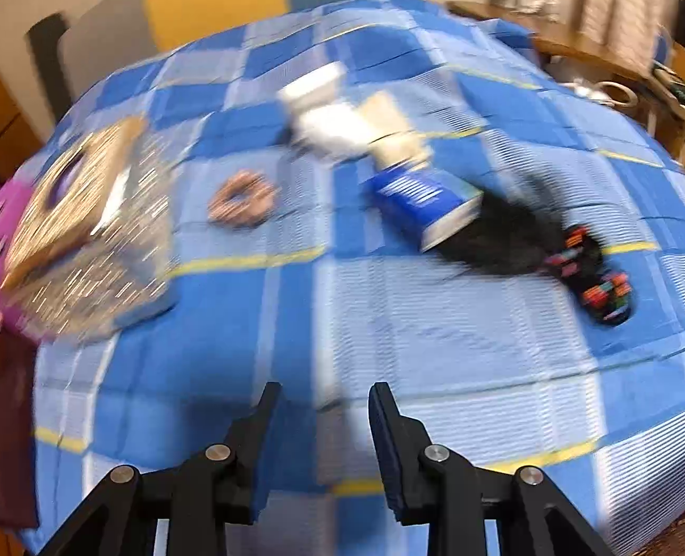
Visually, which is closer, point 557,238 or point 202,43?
point 557,238

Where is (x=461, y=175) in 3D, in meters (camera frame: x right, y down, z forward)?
(0.110, -0.096, 0.275)

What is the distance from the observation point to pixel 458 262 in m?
0.221

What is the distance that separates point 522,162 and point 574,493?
0.289 meters

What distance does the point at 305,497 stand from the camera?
0.142 metres

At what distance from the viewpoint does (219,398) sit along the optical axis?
0.178 meters

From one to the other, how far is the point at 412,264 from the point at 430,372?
0.259 ft

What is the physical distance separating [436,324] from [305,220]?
0.131 meters

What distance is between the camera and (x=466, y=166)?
0.282 m

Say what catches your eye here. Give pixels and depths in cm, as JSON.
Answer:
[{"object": "blue plaid cloth", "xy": [439, 347], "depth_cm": 18.6}, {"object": "blue packet", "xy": [419, 199], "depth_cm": 22.1}, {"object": "brown scrunchie", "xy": [241, 199], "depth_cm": 27.3}]

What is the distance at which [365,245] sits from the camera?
0.776ft

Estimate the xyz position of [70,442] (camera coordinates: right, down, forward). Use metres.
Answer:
(-0.207, 0.121, 0.156)

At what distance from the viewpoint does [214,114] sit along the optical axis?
0.389 meters

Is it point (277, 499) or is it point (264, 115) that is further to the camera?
point (264, 115)

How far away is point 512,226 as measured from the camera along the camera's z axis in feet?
0.687

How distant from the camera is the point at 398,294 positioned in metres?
0.210

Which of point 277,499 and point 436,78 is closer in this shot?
point 277,499

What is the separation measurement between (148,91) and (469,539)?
73.3 centimetres
